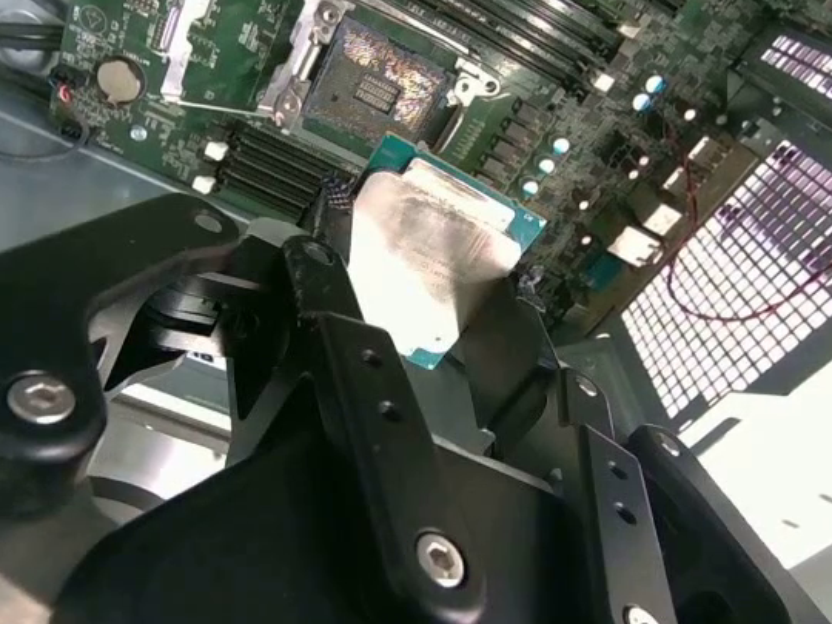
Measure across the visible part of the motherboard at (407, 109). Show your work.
True size ≈ 32.0 cm
Opposite edges: (76, 109), (726, 109)
Apparent size = 726 - 76 = 650 px
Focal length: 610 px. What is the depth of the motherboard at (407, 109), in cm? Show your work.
Depth = focal length × true size / apparent size = 610 × 32.0 / 650 = 30.0 cm
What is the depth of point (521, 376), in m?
0.12
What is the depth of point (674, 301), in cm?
29.0
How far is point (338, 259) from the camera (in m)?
0.11
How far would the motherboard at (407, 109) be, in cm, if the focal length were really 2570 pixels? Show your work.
Depth = focal length × true size / apparent size = 2570 × 32.0 / 650 = 126.5 cm
